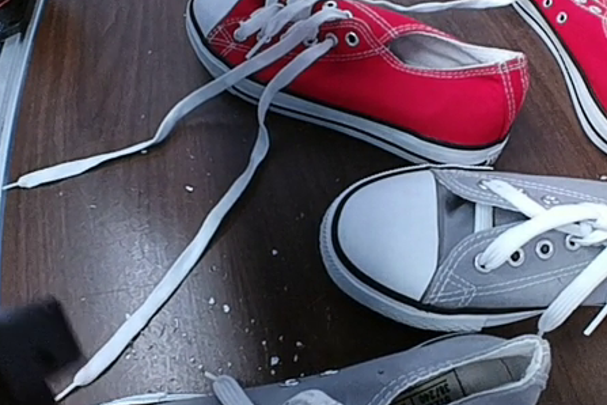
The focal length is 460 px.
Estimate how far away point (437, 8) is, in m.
0.314
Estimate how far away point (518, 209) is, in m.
0.203
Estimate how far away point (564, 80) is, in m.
0.305
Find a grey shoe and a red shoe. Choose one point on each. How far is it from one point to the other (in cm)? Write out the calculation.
Grey shoe: pixel (446, 401), depth ≈ 17.3 cm
Red shoe: pixel (428, 95), depth ≈ 24.9 cm
Offset across the image ≈ 14.0 cm
Depth offset = 24.9 - 17.3 = 7.6 cm
Total distance = sqrt(offset across the image^2 + depth offset^2) = sqrt(14.0^2 + 7.6^2) = 15.9 cm
